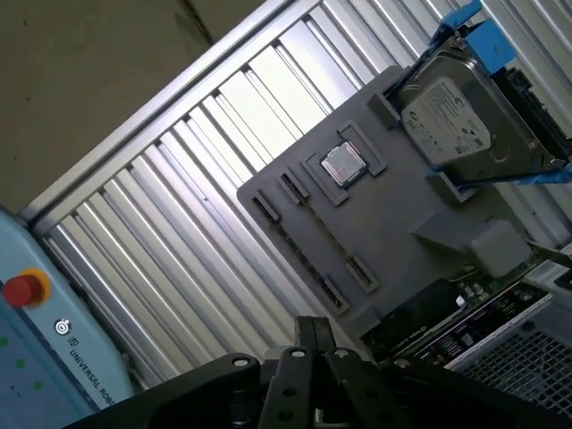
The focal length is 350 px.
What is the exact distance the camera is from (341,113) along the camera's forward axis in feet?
1.139

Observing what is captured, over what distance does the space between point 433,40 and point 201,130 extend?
0.232 meters

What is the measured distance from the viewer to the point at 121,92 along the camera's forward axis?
3.831ft

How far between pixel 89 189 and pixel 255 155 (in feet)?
0.587

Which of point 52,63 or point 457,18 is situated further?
point 52,63

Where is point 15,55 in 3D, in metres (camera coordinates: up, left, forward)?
(0.554, 0.921, 1.188)

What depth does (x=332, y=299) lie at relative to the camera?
1.117 feet

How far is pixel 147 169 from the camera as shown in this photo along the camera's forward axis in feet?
1.208

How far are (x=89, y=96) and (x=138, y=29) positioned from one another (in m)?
0.277

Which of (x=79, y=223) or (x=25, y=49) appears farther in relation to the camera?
(x=25, y=49)

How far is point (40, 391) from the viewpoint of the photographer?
355 millimetres

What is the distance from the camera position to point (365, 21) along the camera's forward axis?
0.348 meters

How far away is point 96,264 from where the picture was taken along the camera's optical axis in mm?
377

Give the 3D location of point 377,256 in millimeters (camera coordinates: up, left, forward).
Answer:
(-38, -91, 355)

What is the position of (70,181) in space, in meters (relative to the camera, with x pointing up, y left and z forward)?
(0.039, 0.227, 0.367)

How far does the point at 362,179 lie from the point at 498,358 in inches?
7.57

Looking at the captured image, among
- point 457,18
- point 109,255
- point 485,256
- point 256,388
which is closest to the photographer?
point 256,388

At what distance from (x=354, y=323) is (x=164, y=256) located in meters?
0.211

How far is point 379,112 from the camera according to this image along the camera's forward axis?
33.3cm

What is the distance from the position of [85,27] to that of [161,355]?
1228 millimetres

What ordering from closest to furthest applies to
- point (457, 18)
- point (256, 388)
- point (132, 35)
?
point (256, 388) < point (457, 18) < point (132, 35)

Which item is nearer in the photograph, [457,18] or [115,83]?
[457,18]

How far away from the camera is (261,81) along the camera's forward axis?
357mm
